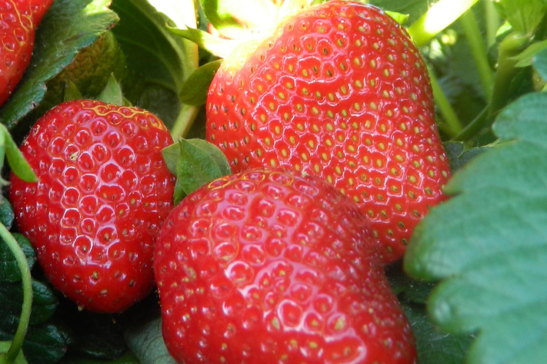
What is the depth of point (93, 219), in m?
0.150
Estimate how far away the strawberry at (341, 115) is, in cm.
15.0
